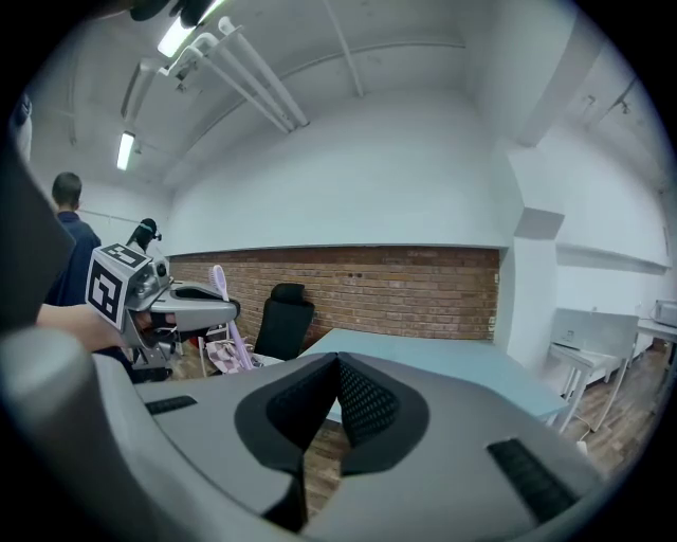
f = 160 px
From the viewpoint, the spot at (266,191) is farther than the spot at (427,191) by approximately 499 millimeters.
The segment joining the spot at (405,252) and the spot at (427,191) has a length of 449 millimeters.
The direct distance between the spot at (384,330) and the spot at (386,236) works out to 680 millimeters.
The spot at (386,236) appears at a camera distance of 1016 millimeters.
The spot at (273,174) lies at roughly 1396 millimeters from the camera.
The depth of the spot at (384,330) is 1119 millimeters.
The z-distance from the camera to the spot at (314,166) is 1226 millimeters.
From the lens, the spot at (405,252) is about 1091 millimeters away.
